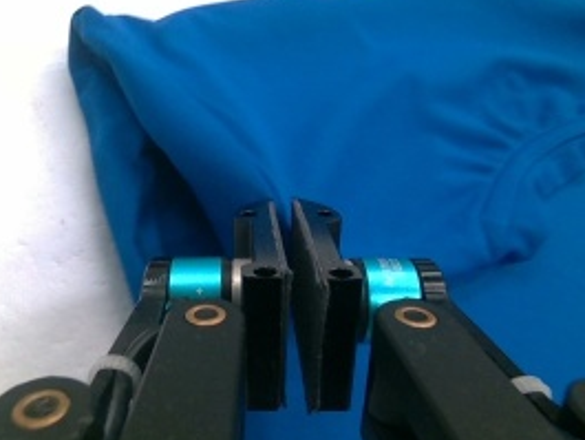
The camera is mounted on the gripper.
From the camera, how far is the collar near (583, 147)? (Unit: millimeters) Around 225 millimetres
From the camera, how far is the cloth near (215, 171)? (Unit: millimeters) Around 112 millimetres
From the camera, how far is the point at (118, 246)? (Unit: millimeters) Around 112 millimetres
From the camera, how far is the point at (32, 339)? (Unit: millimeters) Around 103 millimetres
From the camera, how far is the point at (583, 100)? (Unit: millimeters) Around 239 millimetres
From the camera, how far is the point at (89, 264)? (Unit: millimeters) Around 116 millimetres
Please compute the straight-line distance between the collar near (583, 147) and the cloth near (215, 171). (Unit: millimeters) Around 185 millimetres
